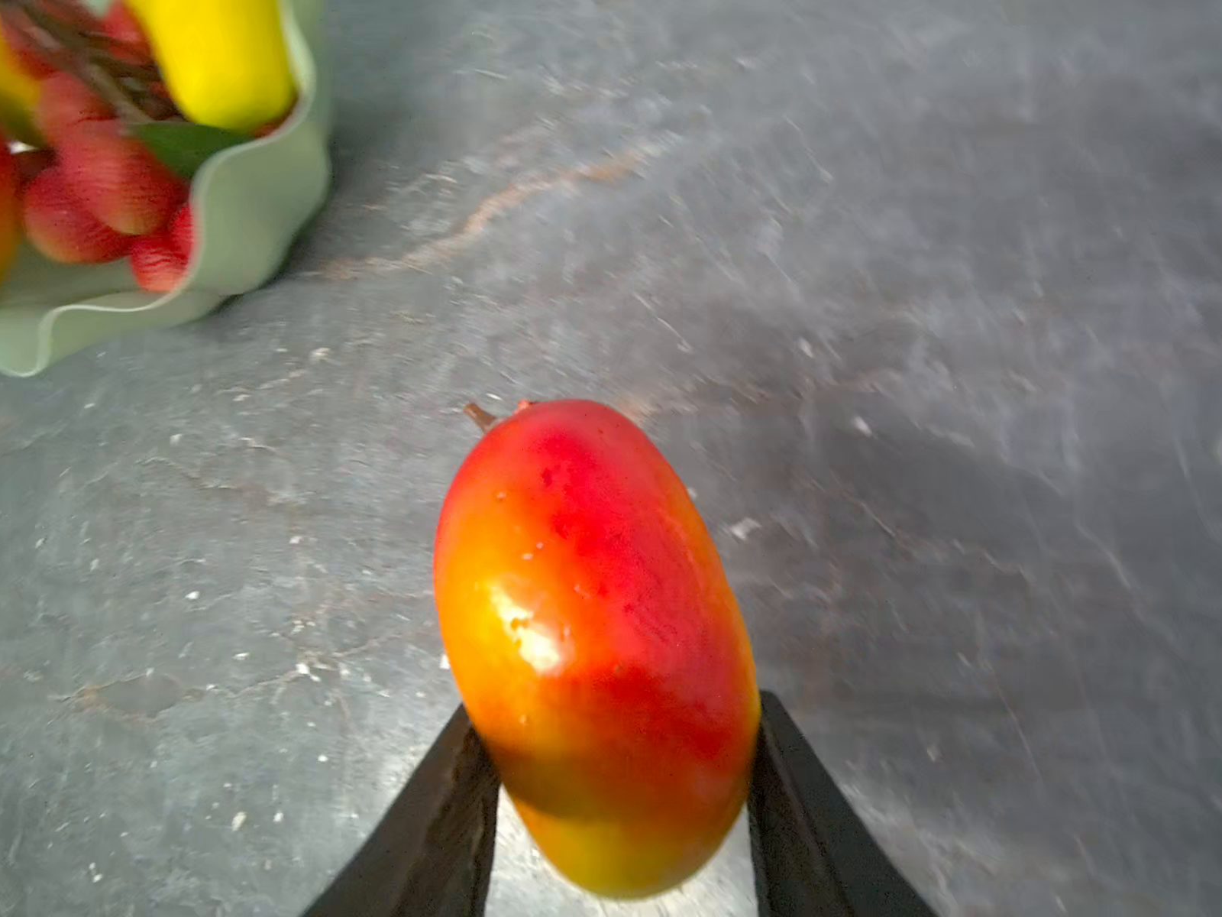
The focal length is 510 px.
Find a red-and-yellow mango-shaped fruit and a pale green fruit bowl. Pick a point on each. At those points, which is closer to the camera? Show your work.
Red-and-yellow mango-shaped fruit: at (590, 613), depth ≈ 7.1 cm
Pale green fruit bowl: at (50, 322), depth ≈ 18.5 cm
Depths: 7.1 < 18.5
Answer: red-and-yellow mango-shaped fruit
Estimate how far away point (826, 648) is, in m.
0.150
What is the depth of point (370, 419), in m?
0.219
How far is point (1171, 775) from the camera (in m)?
0.123
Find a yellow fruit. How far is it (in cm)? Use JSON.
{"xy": [218, 46], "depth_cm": 19.3}
